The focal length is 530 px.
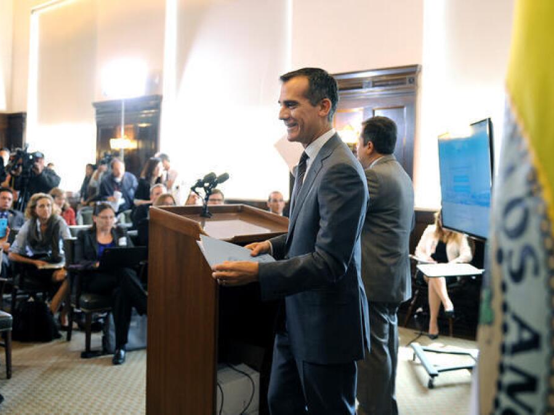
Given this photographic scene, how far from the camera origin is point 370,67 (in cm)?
663

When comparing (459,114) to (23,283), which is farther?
(459,114)

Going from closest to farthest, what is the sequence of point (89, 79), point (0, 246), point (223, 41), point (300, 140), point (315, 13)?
1. point (300, 140)
2. point (0, 246)
3. point (315, 13)
4. point (223, 41)
5. point (89, 79)

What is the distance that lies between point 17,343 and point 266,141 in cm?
469

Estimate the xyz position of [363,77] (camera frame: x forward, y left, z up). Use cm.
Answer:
(668, -109, 164)

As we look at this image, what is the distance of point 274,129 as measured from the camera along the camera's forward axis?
26.2 ft

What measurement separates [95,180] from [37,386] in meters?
5.32

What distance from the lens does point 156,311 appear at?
240cm

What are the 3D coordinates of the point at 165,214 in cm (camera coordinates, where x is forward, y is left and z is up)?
(230, 49, -3)

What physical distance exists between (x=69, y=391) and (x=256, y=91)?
5750mm

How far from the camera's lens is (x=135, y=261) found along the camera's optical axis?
4.35 meters

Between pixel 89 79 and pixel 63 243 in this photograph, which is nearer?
pixel 63 243

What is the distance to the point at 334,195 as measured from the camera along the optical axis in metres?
1.58

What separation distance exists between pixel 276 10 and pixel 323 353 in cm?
715

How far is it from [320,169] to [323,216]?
16cm

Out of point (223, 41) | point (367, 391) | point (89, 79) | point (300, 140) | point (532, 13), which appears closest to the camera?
point (532, 13)

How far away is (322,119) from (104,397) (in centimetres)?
253

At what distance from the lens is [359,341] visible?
1651mm

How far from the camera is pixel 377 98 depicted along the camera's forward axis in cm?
658

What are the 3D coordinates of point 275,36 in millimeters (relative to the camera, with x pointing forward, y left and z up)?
(7928, 24, 2572)

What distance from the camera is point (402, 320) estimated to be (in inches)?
221

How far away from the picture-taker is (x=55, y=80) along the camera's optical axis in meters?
11.9
